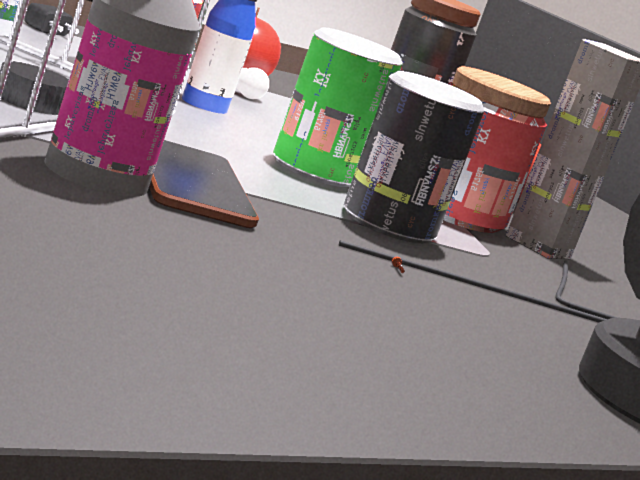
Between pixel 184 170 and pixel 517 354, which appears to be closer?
pixel 517 354

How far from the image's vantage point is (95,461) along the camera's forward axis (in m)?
0.61

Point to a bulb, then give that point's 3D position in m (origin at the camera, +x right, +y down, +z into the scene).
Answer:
(253,83), at (-0.062, -0.145, 1.404)

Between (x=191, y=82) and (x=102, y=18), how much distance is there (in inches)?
14.33

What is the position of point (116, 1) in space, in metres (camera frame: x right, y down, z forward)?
(-0.126, -0.148, 0.938)

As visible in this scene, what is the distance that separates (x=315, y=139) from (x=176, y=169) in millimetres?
170

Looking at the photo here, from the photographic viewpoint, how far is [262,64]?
1.46 meters

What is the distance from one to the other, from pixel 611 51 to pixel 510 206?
14.7cm

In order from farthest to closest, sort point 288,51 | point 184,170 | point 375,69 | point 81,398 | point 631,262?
point 288,51, point 375,69, point 184,170, point 631,262, point 81,398

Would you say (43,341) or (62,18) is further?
(62,18)

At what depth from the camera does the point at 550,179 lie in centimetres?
121.4

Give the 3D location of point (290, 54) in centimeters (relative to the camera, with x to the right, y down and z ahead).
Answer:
(-12.7, -80.1, 652.8)

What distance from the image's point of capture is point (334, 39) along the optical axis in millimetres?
1167

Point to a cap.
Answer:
(24, 86)

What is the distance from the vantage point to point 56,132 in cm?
97.1

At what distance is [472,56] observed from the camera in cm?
178.7

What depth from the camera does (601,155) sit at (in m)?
1.20

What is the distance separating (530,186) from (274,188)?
0.23 metres

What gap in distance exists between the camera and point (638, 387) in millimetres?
881
